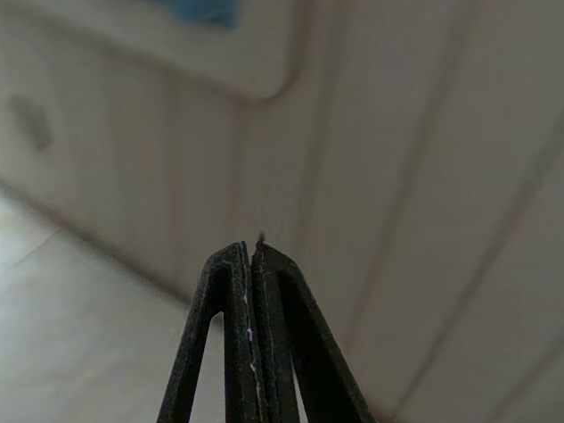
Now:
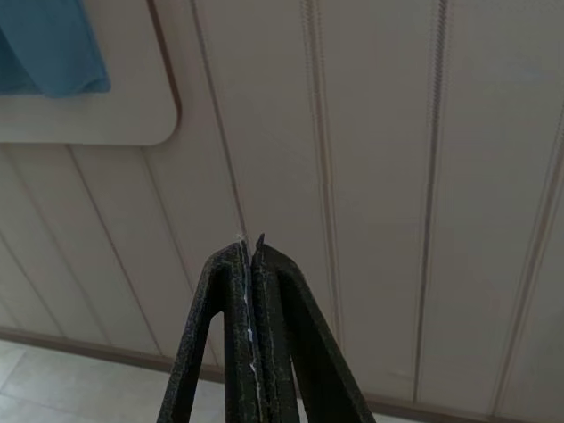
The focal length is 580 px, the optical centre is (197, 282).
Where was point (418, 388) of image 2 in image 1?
[402, 407]
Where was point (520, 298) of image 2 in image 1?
[535, 368]
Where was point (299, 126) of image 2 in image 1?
[400, 136]
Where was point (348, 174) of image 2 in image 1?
[427, 197]
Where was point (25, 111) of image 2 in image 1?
[142, 17]
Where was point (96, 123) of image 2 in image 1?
[206, 56]
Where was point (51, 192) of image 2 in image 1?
[136, 101]
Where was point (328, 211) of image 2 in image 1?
[392, 223]
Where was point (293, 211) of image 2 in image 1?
[360, 209]
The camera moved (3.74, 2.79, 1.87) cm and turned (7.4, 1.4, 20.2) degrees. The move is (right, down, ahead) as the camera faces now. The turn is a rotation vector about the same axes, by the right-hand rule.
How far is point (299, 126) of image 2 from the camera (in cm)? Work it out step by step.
Match in image 1: (400, 136)
Lens distortion: small
Corrected for the turn = (400, 136) rotated by (-7.4, -1.4, -20.2) degrees = (331, 157)
Parallax in x = 331 - 299 = 32 px
Pixels from centre = 331 - 197 = 134 px
Depth = (focal length · move right - pixels from centre · move ahead) / parallax = (580 · 3.74 - 134 · 1.87) / 32 = (2169.2 - 250.58) / 32 = 1918.62 / 32 = 60.0 cm
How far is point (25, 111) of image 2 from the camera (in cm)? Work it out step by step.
Match in image 1: (142, 17)
Lens distortion: small
Corrected for the turn = (142, 17) rotated by (-7.4, -1.4, -20.2) degrees = (59, 136)
Parallax in x = 59 - 25 = 34 px
Pixels from centre = 59 - 197 = -138 px
Depth = (focal length · move right - pixels from centre · move ahead) / parallax = (580 · 3.74 - (-138) · 1.87) / 34 = (2169.2 - (-258.06)) / 34 = 2427.26 / 34 = 71.4 cm
